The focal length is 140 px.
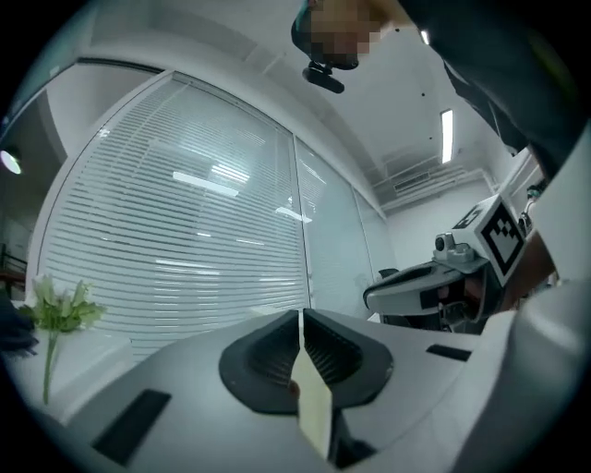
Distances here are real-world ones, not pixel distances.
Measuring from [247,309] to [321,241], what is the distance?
2.027ft

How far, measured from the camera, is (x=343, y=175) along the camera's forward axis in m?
1.650

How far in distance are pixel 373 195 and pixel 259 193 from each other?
2956 millimetres

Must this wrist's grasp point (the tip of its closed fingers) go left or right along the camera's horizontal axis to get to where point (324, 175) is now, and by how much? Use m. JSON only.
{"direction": "right", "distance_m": 0.266}

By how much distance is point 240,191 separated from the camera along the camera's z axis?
601mm

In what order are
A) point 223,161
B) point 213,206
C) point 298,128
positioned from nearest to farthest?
point 213,206
point 223,161
point 298,128

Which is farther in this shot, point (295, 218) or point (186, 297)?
point (295, 218)

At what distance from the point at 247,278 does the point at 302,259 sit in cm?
32.7

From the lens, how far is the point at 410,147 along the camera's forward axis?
2022 millimetres

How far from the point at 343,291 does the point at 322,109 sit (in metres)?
2.395

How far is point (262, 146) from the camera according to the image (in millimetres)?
797

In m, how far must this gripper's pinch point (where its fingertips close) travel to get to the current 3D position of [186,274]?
0.447

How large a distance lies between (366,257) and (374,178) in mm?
2453

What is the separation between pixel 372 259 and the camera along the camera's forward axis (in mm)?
1600

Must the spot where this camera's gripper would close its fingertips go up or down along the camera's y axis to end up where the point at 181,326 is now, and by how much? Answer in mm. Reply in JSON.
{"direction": "down", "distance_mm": 214}

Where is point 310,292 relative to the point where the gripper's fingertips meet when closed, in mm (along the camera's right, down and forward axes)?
(66, 235, 598)

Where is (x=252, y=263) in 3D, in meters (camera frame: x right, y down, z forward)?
(-0.180, 0.105, 0.549)

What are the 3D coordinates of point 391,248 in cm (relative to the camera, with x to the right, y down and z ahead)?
(215.0, 22.9, 282.9)

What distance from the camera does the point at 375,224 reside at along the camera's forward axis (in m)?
2.219

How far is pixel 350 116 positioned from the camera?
5.535 ft

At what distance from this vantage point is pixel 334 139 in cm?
200.1

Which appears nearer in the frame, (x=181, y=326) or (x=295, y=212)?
(x=181, y=326)

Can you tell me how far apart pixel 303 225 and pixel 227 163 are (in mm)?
533

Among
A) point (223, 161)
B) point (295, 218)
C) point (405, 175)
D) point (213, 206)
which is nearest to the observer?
point (213, 206)

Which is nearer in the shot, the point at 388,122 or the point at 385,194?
the point at 388,122

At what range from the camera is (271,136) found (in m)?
0.903

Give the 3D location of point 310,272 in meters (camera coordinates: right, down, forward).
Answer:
(0.076, 0.192, 0.750)
